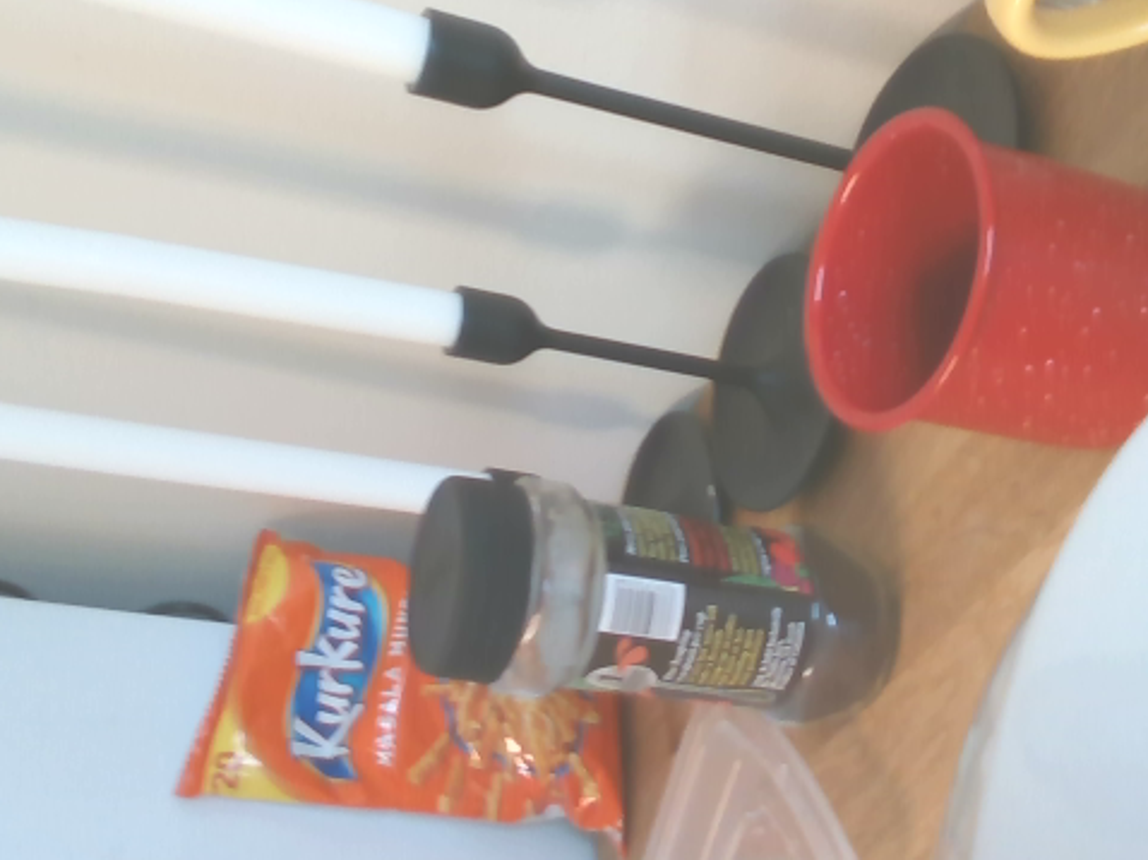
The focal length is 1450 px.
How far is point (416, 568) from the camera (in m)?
0.47
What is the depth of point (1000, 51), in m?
0.47
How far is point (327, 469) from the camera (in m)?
0.63
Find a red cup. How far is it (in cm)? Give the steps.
Pixel: (1005, 294)
Endpoints: (957, 423), (1060, 164)
Apparent span = sqrt((1060 - 957)^2 + (423 - 164)^2) = 279 px
Real span ≈ 7.0 cm
Distance = focal length * real span / apparent span = 1450 * 7.0 / 279 = 36.4 cm
